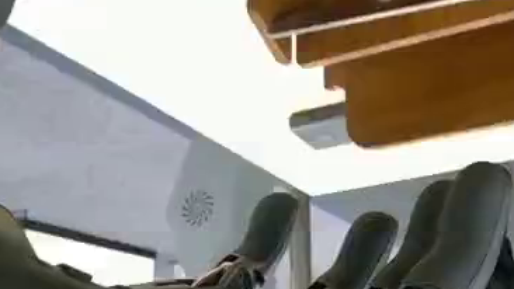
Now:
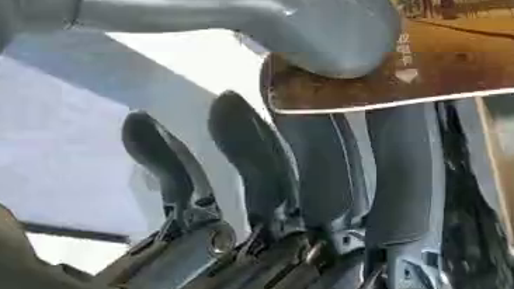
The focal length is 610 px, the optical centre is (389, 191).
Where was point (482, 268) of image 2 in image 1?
out of view
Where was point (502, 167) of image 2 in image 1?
out of view
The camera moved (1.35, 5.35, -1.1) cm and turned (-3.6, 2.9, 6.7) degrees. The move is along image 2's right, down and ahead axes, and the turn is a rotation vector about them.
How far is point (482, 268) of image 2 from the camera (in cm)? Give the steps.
Match in image 1: out of view, so can't triangulate
Depth ~ 203.8 cm
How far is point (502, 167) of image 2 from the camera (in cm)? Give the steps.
Match in image 1: out of view, so can't triangulate
Depth ~ 274.8 cm
